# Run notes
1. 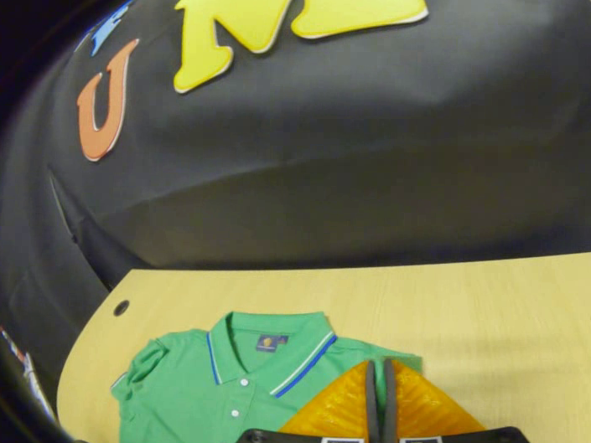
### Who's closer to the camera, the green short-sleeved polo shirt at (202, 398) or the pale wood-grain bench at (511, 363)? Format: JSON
{"value": "pale wood-grain bench"}

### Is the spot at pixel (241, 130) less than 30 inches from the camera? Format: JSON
{"value": true}

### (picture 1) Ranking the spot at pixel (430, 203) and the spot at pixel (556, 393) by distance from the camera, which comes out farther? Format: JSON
{"value": "spot at pixel (430, 203)"}

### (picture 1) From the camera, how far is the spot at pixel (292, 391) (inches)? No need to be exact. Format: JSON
{"value_in": 9}

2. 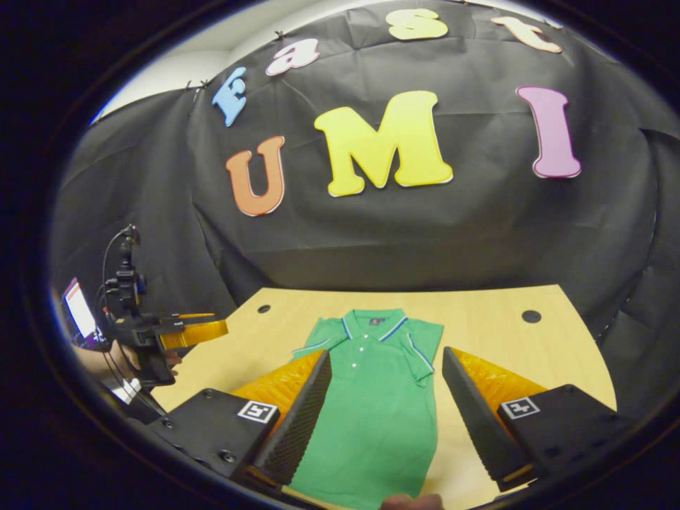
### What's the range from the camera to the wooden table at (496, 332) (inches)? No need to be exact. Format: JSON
{"value_in": 16}

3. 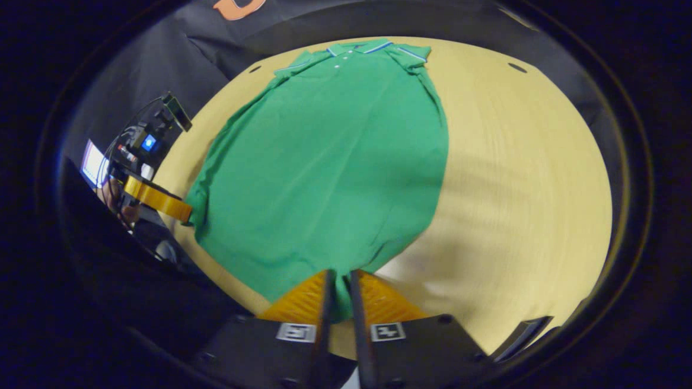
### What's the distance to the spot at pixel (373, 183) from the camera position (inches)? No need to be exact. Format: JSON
{"value_in": 7}

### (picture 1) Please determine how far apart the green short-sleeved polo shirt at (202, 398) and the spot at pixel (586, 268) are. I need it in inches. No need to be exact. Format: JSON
{"value_in": 22}

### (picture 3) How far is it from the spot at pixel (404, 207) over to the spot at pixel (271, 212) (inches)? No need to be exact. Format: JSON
{"value_in": 5}

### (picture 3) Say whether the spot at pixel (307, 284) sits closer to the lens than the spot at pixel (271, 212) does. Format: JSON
{"value": true}

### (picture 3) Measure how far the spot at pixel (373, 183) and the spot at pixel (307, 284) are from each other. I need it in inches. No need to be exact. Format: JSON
{"value_in": 4}

